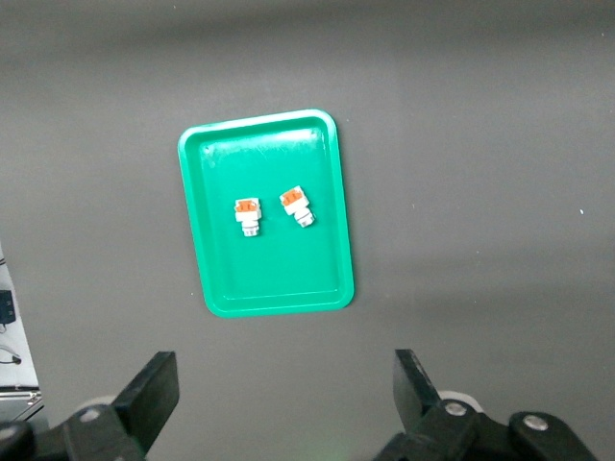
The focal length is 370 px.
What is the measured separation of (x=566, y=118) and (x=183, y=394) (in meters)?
0.830

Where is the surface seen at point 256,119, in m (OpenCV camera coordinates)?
(-0.088, -0.187, 0.603)

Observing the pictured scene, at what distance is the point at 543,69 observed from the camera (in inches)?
21.93

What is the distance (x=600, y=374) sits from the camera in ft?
2.071

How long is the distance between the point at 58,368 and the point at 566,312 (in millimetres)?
967

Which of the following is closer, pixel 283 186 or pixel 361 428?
pixel 283 186

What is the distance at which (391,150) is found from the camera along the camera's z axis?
60.4cm

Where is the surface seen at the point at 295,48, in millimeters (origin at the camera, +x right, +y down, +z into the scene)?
(-24, -297, 592)

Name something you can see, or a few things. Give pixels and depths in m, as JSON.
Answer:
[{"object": "green tray", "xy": [280, 299], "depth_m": 0.664}]

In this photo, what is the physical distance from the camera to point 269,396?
0.712m

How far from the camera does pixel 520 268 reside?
0.614 metres

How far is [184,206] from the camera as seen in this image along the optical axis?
0.662 meters

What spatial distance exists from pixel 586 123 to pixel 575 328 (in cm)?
33.5

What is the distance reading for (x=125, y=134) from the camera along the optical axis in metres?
0.650

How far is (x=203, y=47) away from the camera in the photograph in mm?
608

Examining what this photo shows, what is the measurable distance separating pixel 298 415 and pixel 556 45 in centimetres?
75.8

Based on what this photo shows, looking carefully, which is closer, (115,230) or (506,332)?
(506,332)

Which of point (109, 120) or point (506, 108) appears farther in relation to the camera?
point (109, 120)
